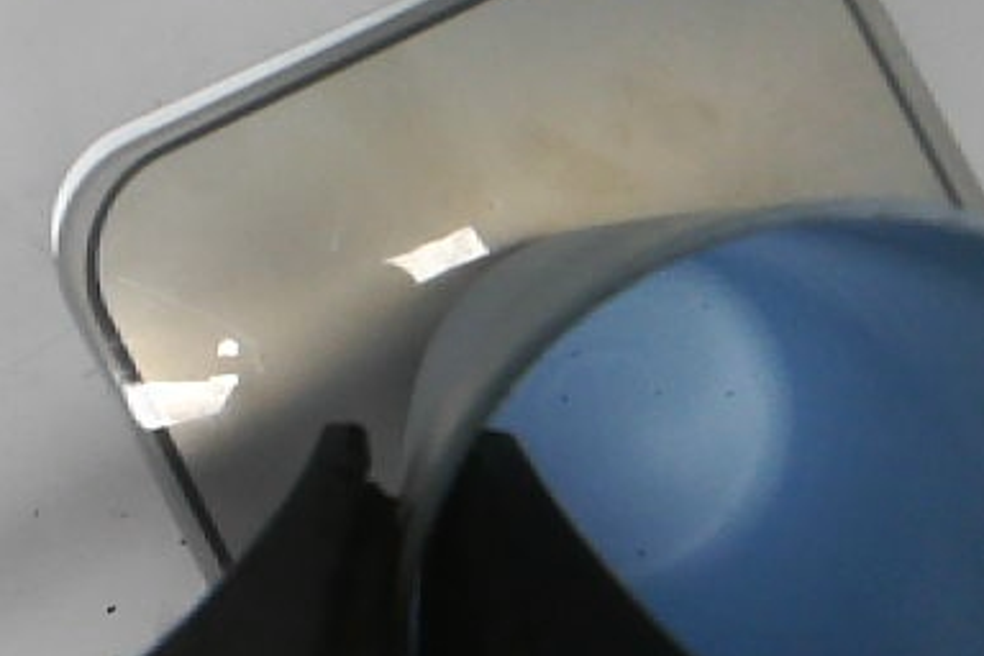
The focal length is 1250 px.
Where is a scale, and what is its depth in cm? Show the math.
Location: (531, 114)
Edges: (110, 377), (886, 15)
Size in the image = √((886 - 110)² + (377 - 15)²) = 856 px
Real size ≈ 14.0 cm
Depth = focal length · real size / size in the image = 1250 · 14.0 / 856 = 20.4 cm
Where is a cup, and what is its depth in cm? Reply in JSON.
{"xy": [864, 524], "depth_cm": 17.3}
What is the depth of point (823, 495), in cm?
17.9
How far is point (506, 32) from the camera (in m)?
0.20
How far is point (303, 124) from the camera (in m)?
0.20
